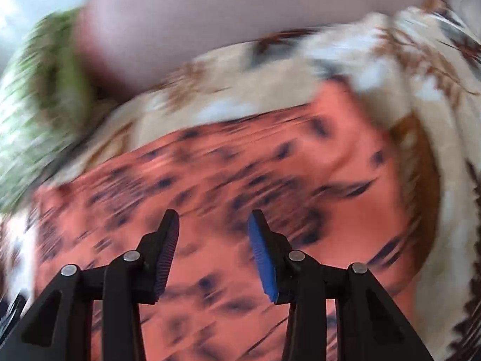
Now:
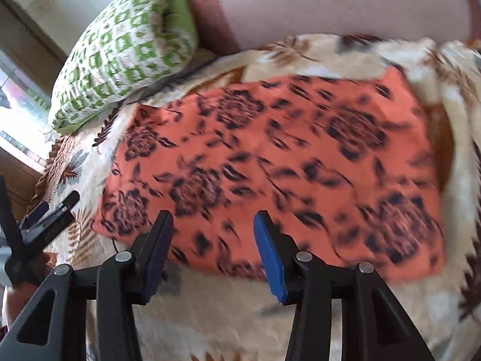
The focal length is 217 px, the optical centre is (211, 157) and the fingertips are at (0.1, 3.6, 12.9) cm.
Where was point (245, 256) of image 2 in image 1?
out of view
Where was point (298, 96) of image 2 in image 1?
[186, 167]
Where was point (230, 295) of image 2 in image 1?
out of view
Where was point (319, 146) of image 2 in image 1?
[222, 252]
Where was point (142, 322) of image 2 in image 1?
out of view
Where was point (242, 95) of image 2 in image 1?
[123, 173]
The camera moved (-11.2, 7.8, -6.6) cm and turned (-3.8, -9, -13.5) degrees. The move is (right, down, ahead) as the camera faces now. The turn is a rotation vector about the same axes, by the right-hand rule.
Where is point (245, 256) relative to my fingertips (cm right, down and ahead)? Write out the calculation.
Match in image 1: out of view, so can't triangulate
Depth ≈ 19.8 cm
Right of the camera ≈ 3.4 cm
Down from the camera ≈ 9.9 cm
Offset = (right, down, depth) - fingertips = (3.4, 9.9, 19.8) - (0.1, 3.6, 12.9) = (3.3, 6.3, 6.9) cm
Between the fingers? no
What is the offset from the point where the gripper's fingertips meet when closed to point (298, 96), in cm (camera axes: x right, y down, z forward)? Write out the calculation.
Match in image 1: (186, 167)
Lens distortion: too large to triangulate
Depth ≈ 27.5 cm
Right of the camera ≈ 12.1 cm
Down from the camera ≈ -8.5 cm
Offset = (right, down, depth) - fingertips = (12.1, -8.5, 27.5) - (0.1, 3.6, 12.9) = (12.0, -12.1, 14.6) cm
Between the fingers? no
